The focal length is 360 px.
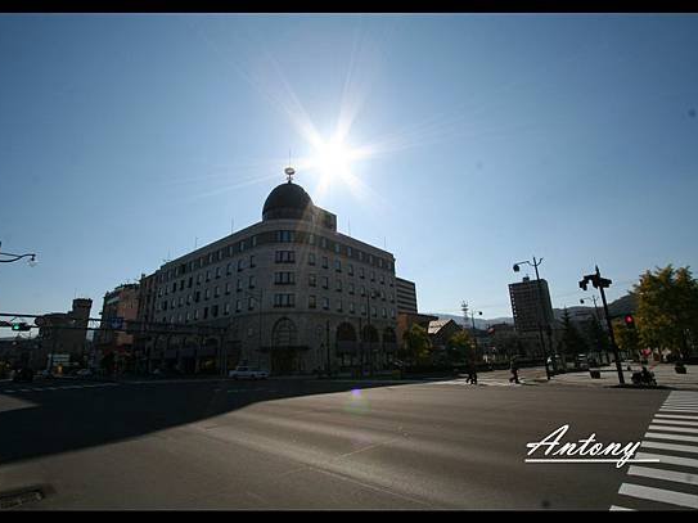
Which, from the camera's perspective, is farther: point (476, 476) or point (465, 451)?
point (465, 451)

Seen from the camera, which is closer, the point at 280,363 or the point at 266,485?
the point at 266,485

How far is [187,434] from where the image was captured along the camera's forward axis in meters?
9.65

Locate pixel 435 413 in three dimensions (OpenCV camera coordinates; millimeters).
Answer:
(2913, 5162, 12377)

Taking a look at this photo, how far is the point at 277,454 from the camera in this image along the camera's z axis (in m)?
7.45

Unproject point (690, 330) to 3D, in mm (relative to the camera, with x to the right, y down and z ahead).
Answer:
(35723, 7290, 38378)

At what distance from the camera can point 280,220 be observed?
52036 millimetres

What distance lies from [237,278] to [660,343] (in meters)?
51.8

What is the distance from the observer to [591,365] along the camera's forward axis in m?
42.1

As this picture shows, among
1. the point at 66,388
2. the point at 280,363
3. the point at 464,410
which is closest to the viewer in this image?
the point at 464,410

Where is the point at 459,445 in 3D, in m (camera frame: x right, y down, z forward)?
(2.35, 3.93, 7.79)

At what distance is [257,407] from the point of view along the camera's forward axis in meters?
15.0

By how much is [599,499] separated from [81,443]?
10.7 metres

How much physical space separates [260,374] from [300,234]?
20.7m

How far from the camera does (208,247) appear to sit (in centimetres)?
6065

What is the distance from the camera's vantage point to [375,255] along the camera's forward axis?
6461cm

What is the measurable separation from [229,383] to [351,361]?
900 inches

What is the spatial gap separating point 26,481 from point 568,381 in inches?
1131

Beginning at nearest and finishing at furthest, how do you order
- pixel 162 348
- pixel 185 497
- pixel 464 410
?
pixel 185 497 < pixel 464 410 < pixel 162 348

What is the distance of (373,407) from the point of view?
14130 mm

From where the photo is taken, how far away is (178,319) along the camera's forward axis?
63.1 m

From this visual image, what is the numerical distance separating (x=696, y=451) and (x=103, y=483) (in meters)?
10.3

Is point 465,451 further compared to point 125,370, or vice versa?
point 125,370
